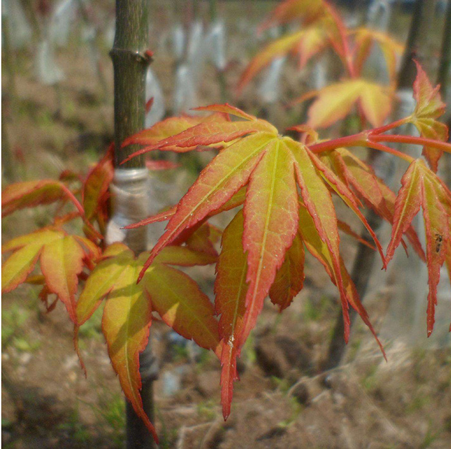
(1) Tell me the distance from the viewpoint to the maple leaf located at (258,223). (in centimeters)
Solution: 16.3 centimeters
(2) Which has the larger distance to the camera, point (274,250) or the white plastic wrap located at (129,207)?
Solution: the white plastic wrap located at (129,207)
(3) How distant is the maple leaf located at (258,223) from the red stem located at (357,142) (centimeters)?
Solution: 4.3 centimeters
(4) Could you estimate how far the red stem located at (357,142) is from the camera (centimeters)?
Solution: 18.5 centimeters
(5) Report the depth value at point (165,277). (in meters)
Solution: 0.198 meters
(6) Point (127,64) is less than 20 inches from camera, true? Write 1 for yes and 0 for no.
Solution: 1
